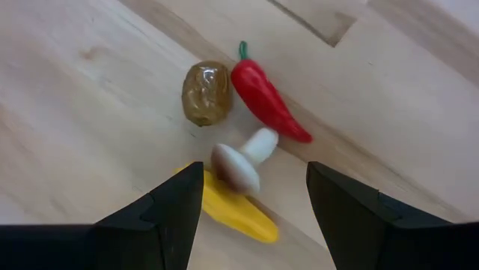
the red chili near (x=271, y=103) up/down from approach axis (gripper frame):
1.1 in up
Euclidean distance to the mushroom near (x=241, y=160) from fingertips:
0.4 in
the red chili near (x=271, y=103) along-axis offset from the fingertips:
0.8 in
